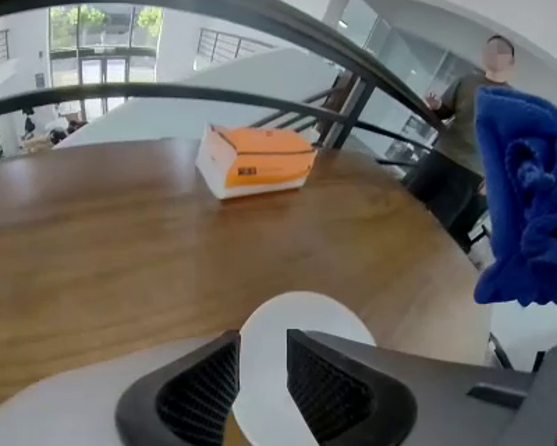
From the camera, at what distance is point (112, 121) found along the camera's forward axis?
4.418 ft

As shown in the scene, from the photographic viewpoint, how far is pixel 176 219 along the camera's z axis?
0.223 meters

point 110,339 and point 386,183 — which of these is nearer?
point 110,339

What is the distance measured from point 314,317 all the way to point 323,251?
4.03 inches

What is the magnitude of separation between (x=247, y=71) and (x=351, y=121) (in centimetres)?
151.3

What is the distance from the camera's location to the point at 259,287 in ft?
0.680

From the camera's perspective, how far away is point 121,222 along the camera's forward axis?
0.629 feet

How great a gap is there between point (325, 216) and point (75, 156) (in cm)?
39.5

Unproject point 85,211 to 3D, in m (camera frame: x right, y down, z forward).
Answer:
(-0.212, -0.015, 0.180)

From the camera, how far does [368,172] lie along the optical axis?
1.891 ft

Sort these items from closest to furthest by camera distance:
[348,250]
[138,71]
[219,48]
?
[348,250], [219,48], [138,71]

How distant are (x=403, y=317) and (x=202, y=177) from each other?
13.42 inches

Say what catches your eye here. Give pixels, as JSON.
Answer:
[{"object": "plate", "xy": [265, 396]}, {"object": "cloth", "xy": [527, 204]}]

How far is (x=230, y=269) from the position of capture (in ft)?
0.685

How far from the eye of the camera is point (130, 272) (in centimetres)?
16.3

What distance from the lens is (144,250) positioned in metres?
0.183

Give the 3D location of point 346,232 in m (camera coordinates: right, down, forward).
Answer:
(0.107, 0.014, 0.329)

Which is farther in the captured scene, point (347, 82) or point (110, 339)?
point (347, 82)
